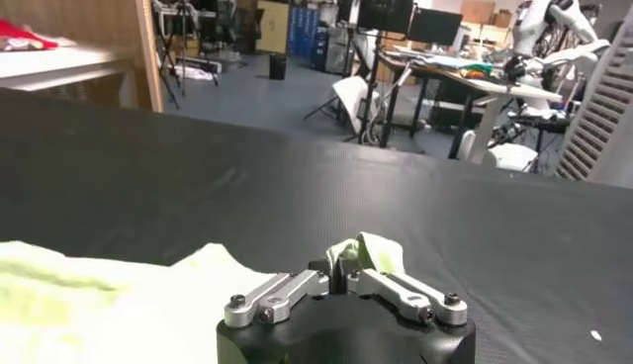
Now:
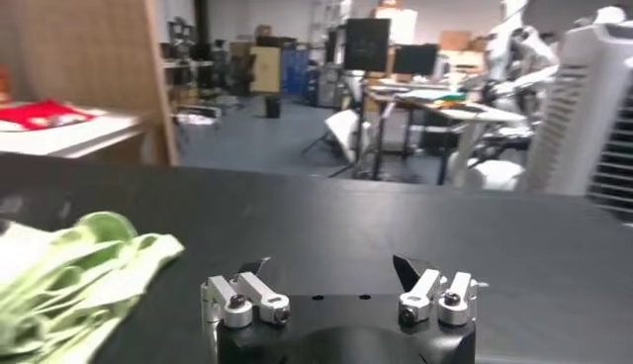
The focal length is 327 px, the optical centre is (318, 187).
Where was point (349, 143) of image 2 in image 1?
[356, 111]
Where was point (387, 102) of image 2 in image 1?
[403, 68]
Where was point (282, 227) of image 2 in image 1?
[270, 206]
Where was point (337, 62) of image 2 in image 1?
[351, 21]
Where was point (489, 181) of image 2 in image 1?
[503, 165]
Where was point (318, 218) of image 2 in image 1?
[325, 195]
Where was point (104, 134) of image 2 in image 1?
[66, 66]
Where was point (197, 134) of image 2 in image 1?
[195, 88]
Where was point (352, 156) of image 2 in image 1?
[358, 126]
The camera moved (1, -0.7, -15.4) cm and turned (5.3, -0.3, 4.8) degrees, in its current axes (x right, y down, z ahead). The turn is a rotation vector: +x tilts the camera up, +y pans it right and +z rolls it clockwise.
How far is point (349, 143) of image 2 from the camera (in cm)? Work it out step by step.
Match in image 1: (356, 111)
Lens distortion: small
Without the rotation = (356, 111) rotated by (-5.3, 0.3, -4.8) degrees = (352, 139)
Parallax in y = 139 - 143 = -4 px, too small to triangulate
Depth by eye ≈ 335.2 cm
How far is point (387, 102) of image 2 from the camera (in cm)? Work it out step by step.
Match in image 1: (403, 68)
Lens distortion: small
Without the rotation = (403, 68) rotated by (-5.3, 0.3, -4.8) degrees = (394, 95)
Parallax in x = 394 - 387 = 7 px, too small to triangulate
Depth by eye ≈ 214.3 cm
